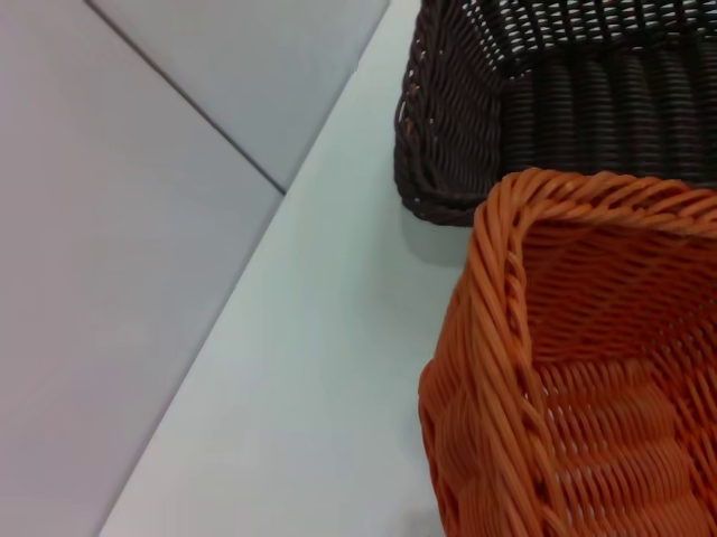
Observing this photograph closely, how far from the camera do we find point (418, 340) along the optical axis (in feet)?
1.538

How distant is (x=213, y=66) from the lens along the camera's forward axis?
0.456 m

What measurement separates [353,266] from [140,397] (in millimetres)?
183

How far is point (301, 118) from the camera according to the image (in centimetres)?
55.6

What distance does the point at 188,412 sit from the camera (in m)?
0.521

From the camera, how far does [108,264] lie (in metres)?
0.433

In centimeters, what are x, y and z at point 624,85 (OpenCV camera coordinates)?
(18.6, -12.7, 46.8)

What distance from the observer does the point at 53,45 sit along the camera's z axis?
35.6cm

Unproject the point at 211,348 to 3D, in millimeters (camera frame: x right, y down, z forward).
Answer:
(-110, 61, 537)

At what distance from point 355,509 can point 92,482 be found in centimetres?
19.0

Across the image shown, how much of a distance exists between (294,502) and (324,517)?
0.025 m

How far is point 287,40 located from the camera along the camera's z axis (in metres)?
0.511

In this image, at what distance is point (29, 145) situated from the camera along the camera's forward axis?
0.362 m

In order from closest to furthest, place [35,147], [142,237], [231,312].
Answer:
[35,147], [142,237], [231,312]

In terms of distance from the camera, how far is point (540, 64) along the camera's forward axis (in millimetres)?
486

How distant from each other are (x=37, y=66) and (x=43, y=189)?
0.215ft

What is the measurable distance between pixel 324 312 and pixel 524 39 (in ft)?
0.789

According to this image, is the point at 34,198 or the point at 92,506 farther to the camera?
the point at 92,506

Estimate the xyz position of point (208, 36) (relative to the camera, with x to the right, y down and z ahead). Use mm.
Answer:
(-92, -152, 444)

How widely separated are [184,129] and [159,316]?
0.134 metres

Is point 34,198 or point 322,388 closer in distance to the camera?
point 34,198

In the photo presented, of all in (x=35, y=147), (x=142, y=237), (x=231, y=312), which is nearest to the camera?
(x=35, y=147)

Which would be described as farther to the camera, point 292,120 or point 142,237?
point 292,120
